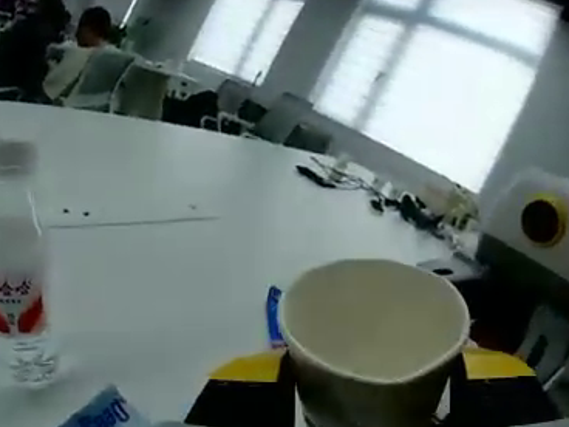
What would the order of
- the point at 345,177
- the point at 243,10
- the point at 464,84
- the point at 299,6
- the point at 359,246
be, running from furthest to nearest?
the point at 243,10, the point at 299,6, the point at 464,84, the point at 345,177, the point at 359,246

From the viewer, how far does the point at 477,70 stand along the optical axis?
2041 mm

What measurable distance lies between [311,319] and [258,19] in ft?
13.304

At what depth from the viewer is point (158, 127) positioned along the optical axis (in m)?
0.948

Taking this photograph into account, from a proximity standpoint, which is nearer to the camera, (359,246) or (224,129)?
(359,246)

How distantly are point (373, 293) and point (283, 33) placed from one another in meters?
3.658

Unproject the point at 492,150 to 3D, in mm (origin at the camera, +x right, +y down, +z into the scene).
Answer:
(1498, -472, 2015)

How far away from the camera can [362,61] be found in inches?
102.74

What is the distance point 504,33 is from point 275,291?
8.886 ft

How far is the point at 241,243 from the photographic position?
521 mm

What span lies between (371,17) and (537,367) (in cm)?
313.8

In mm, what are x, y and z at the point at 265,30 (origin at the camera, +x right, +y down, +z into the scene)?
(-323, -2076, 3351)

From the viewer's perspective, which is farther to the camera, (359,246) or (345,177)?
(345,177)

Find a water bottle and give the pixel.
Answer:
[11, 263]

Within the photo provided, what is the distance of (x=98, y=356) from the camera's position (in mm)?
228

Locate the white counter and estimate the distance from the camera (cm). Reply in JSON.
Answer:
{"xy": [160, 187], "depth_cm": 57.9}

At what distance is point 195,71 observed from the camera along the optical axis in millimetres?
3994

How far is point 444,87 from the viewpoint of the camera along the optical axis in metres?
2.210

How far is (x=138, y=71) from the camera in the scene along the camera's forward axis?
9.476ft

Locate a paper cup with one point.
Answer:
[373,365]
